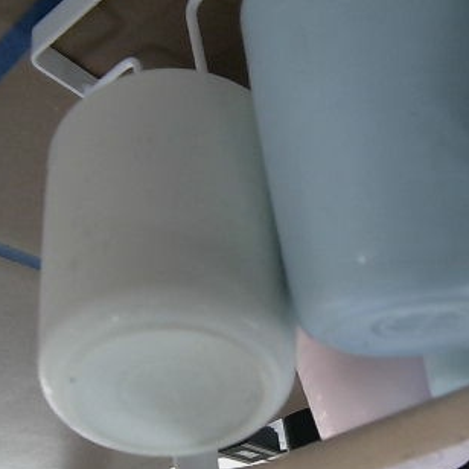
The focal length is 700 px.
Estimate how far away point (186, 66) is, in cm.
28.1
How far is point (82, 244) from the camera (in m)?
0.151
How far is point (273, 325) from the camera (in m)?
0.149
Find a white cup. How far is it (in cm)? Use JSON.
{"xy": [166, 291], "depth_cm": 14.1}
